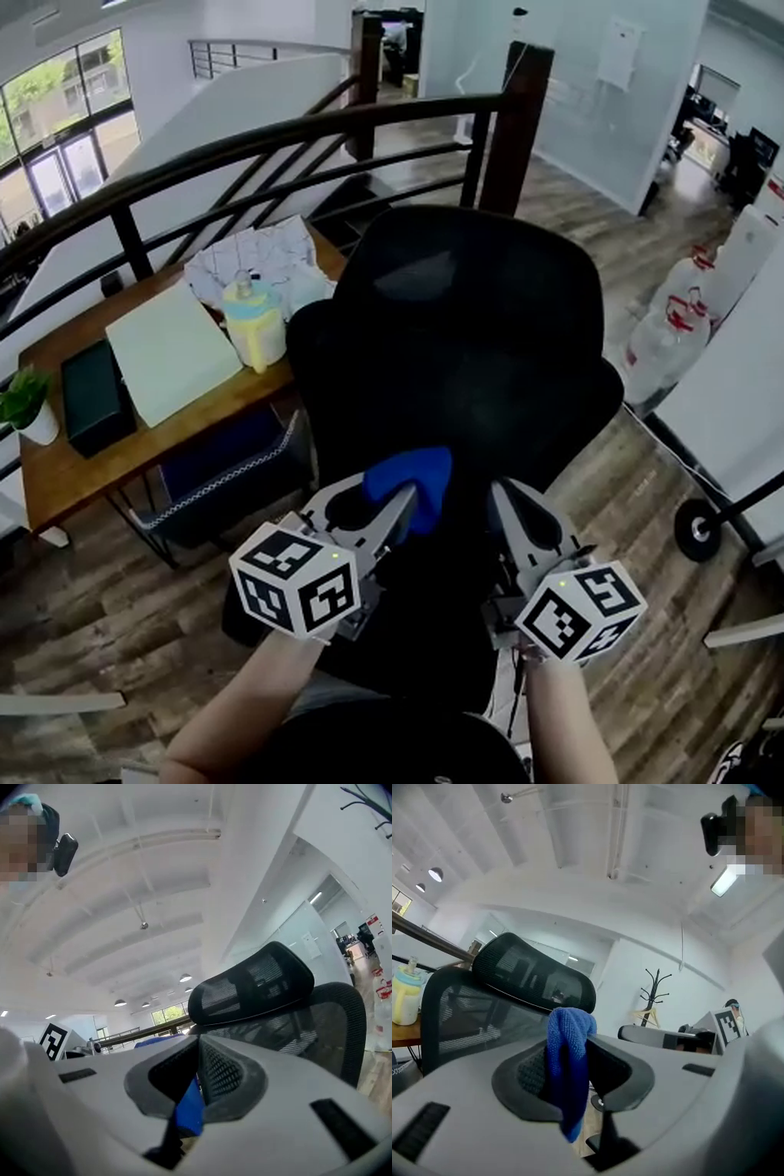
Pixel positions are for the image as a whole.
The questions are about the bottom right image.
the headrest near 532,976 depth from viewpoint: 30 cm
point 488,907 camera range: 189 cm
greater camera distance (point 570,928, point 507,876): point 570,928
